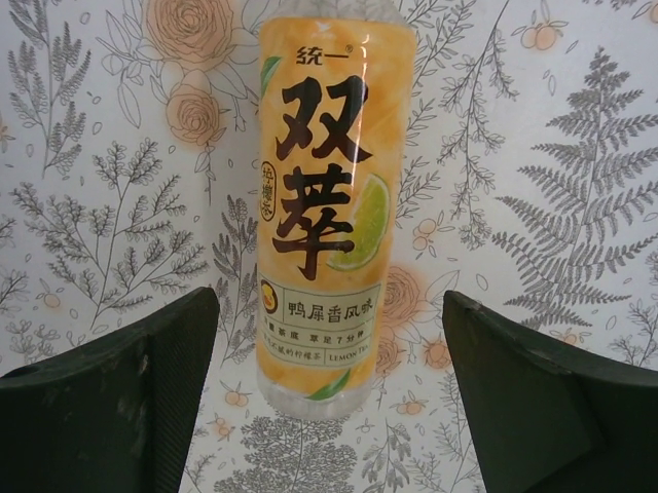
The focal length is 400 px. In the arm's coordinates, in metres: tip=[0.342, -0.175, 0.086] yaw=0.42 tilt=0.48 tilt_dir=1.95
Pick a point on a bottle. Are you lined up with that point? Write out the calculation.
Bottle: at (336, 57)
Going straight down, the gripper lands at: (328, 279)
Gap right in the image ~ 0.004 m
Gap up in the image ~ 0.082 m
Image right, in the arm's axes = (cos(yaw), sin(yaw)) = (cos(0.42), sin(0.42)) = (0.913, 0.408)
Image up, in the arm's axes = (-sin(yaw), cos(yaw)) = (-0.408, 0.913)
Move = gap right * image right + gap up * image up = 0.004 * (0.913, 0.408) + 0.082 * (-0.408, 0.913) = (-0.030, 0.076) m
New position = tip + move = (0.342, -0.175) + (-0.030, 0.076) = (0.312, -0.099) m
Length of the move = sqrt((-0.030)**2 + 0.076**2) = 0.082 m
Lined up (within 0.02 m)? 0.082 >= 0.02, so no
